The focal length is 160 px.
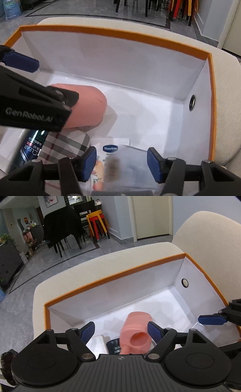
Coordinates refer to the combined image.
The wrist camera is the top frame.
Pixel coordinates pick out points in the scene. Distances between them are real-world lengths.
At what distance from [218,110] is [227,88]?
0.199 feet

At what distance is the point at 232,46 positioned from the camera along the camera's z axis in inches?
54.94

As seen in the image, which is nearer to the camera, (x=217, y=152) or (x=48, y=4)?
(x=217, y=152)

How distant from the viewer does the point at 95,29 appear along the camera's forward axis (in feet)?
0.646

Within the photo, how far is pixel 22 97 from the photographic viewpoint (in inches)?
3.34

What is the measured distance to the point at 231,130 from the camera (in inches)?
10.09

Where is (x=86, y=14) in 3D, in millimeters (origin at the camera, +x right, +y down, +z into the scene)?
(-424, -1064, 1856)

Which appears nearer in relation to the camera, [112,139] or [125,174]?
[125,174]

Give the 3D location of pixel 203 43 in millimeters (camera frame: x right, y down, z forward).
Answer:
(211, -143, 368)

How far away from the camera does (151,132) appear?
23.9 cm

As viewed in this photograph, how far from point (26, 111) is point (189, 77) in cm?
20.3

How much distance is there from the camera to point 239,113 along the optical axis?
26.5cm

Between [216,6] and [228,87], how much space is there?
4.659ft

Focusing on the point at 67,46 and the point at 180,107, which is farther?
the point at 180,107

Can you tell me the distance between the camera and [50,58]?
0.896ft

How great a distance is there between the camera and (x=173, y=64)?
206mm

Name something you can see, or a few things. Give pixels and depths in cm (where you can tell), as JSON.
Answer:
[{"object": "checked cloth", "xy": [67, 143], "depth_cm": 20.3}, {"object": "clear plastic case", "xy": [131, 168]}, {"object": "dark spray can", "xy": [32, 148], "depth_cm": 19.5}, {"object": "white Vaseline packet", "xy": [110, 148]}]

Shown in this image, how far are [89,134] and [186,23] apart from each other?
2109 millimetres
